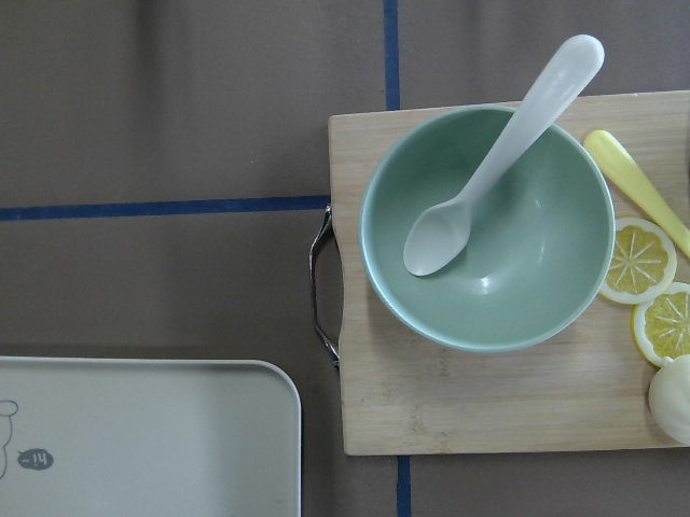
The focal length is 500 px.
For the spot at [54, 280] versus the spot at [457, 176], the deeper object is the spot at [54, 280].
From the viewpoint of this photo, the spot at [578, 326] is 13.2 inches away.
Relative to the camera, the spot at [509, 252] sits at a depth of 12.4 inches.
In camera coordinates, the spot at [224, 59] has a depth of 14.7 inches.
The real-world distance between the spot at [457, 176] and the spot at [148, 212] is approximately 9.0 inches.
